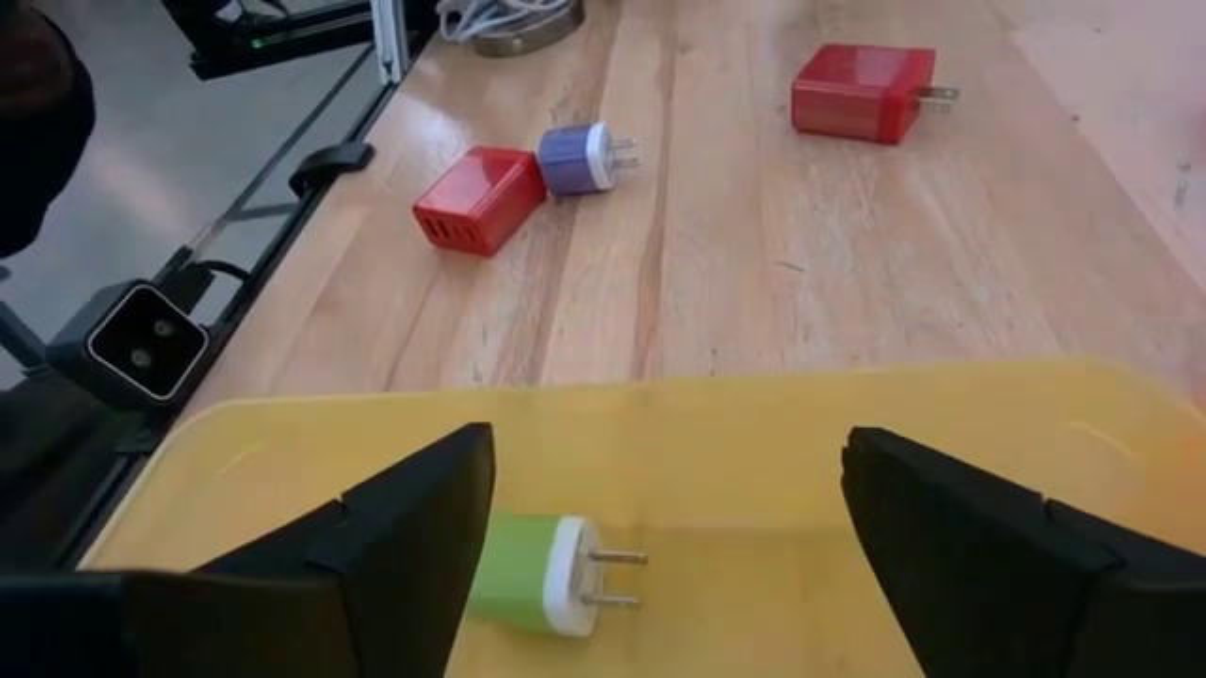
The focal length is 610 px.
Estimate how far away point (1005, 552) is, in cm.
6.8
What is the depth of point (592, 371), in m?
0.245
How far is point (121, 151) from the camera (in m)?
2.930
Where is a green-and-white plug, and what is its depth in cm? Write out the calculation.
Pixel: (537, 577)
Endpoints: (544, 632), (573, 517)
Apparent size = √((573 - 544)² + (632 - 517)²) = 119 px
Real size ≈ 3.1 cm
Distance = focal length × real size / apparent size = 610 × 3.1 / 119 = 15.9 cm
